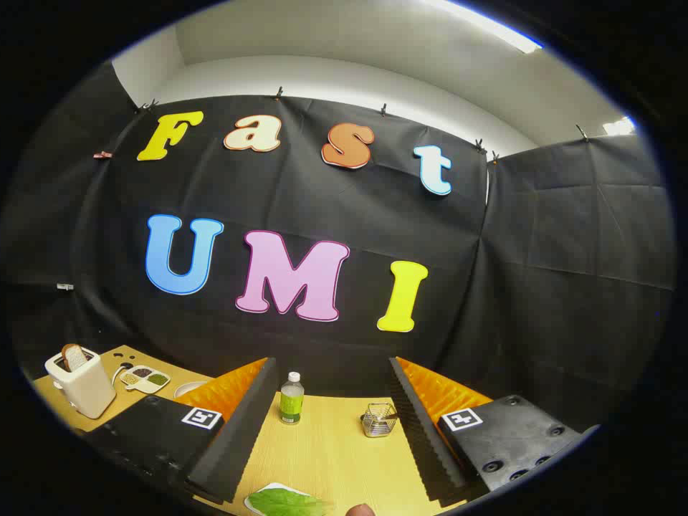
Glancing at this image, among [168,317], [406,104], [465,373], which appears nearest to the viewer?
[168,317]

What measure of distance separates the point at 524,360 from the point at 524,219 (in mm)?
650

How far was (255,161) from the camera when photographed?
78.6 cm

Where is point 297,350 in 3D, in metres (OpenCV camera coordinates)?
(-0.164, 0.375, 0.767)

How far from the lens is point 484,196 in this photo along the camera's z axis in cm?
98.4

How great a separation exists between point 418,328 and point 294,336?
0.480 m

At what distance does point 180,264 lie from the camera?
2.334 feet

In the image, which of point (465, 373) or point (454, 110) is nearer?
point (465, 373)

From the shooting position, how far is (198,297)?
719 millimetres

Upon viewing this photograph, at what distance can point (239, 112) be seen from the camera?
78.3 cm

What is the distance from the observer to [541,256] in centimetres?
66.1

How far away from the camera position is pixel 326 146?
86.7 cm

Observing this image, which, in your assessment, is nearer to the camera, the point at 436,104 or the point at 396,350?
the point at 396,350

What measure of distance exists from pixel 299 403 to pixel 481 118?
2029mm

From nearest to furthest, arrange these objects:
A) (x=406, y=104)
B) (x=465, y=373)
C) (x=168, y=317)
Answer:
(x=168, y=317) → (x=465, y=373) → (x=406, y=104)

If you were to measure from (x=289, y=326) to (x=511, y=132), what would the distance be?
6.757 ft

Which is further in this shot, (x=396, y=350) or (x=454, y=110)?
(x=454, y=110)

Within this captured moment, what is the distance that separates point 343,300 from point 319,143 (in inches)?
28.28

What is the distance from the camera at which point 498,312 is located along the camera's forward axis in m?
0.790

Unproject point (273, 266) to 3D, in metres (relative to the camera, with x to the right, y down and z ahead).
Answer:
(-0.238, 0.031, 0.770)

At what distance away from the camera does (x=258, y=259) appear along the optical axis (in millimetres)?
762

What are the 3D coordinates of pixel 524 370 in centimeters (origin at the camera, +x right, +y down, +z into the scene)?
(66.9, 46.1, 57.0)

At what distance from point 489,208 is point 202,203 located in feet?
4.130
